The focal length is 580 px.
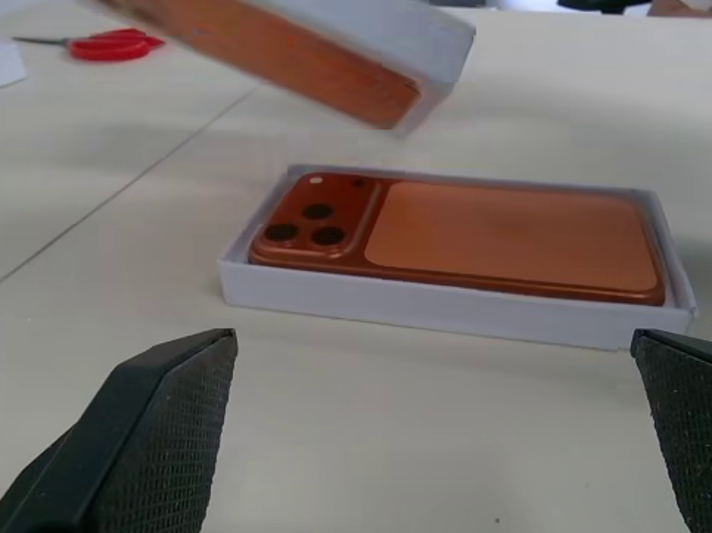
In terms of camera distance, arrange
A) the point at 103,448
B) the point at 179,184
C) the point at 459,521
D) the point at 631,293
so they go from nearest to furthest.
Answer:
the point at 103,448 < the point at 459,521 < the point at 631,293 < the point at 179,184

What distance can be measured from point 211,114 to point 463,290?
0.905ft

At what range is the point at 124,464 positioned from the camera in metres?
0.062

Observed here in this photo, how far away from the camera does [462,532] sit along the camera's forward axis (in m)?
0.150

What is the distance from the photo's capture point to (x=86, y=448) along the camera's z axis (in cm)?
6.3

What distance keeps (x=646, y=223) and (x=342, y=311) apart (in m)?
0.134

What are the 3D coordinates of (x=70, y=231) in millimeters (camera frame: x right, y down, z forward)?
(-141, -17, 292)

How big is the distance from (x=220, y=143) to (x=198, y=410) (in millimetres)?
313

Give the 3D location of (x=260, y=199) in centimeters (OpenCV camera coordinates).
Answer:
(-5.0, -3.5, 31.3)

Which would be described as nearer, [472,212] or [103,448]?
[103,448]

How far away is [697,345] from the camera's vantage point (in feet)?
0.279

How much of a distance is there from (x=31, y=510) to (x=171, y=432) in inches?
0.74

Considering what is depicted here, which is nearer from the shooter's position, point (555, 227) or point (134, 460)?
point (134, 460)

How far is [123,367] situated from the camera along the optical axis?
77 millimetres

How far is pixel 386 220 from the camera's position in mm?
248

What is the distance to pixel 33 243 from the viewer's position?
0.933 feet

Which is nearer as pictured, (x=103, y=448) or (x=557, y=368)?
(x=103, y=448)

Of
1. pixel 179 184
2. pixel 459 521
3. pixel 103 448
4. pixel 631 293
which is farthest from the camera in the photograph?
pixel 179 184

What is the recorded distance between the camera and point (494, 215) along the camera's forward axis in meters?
0.249

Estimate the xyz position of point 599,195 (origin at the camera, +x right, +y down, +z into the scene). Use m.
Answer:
(0.112, -0.033, 0.262)

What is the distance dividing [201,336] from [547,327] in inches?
5.93

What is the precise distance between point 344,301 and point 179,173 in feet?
0.545

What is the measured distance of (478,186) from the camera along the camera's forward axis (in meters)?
0.271
